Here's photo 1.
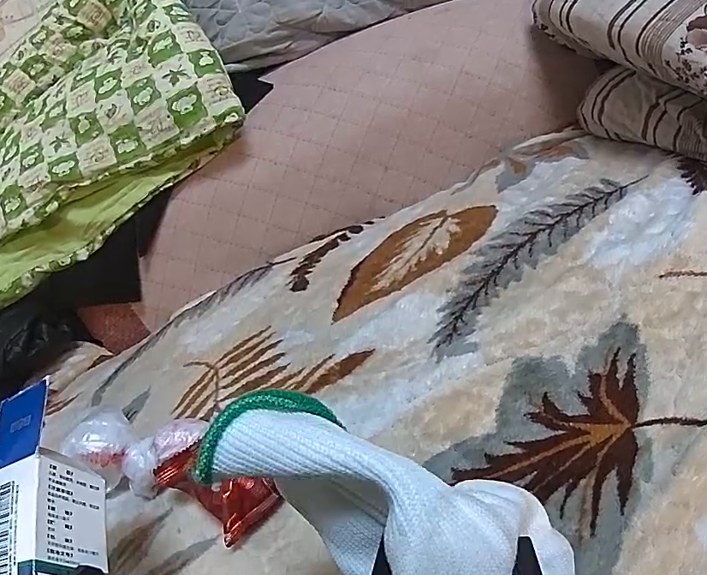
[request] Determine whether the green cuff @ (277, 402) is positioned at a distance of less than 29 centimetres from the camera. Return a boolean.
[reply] true
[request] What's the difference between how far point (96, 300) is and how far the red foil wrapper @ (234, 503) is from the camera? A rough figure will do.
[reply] 35 centimetres behind.
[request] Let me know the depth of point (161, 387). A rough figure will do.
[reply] Estimated at 43 centimetres.
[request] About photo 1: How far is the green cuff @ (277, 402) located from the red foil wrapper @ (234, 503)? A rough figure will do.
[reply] Close to 16 centimetres.
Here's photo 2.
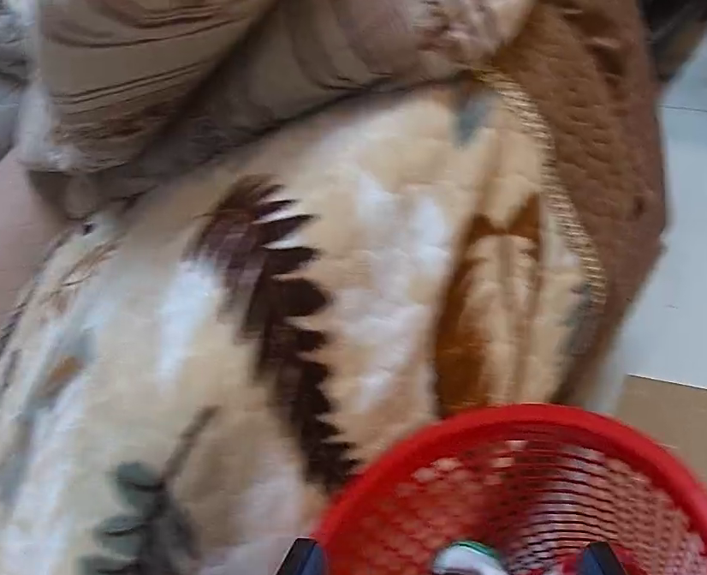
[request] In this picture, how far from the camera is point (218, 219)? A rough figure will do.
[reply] 29 centimetres.
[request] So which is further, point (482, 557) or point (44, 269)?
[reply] Point (44, 269), I'd say.
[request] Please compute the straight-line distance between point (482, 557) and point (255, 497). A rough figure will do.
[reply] I'd say 13 centimetres.
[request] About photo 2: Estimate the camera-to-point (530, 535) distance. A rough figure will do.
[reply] Approximately 26 centimetres.
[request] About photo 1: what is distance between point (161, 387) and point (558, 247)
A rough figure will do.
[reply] That's roughly 33 centimetres.
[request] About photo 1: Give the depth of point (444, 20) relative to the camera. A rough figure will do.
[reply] Estimated at 60 centimetres.
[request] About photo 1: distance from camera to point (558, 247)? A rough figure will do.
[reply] 35 centimetres, roughly.
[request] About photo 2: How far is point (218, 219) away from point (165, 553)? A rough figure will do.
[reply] Somewhere around 18 centimetres.
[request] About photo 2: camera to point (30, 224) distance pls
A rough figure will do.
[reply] Close to 76 centimetres.
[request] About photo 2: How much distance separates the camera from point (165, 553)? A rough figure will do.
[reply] I'd estimate 20 centimetres.
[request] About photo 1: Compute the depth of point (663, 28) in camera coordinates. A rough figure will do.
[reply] Point (663, 28) sits about 35 centimetres away.
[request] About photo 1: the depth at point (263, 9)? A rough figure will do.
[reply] I'd say 59 centimetres.
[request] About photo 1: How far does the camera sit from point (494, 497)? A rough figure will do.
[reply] Somewhere near 11 centimetres.
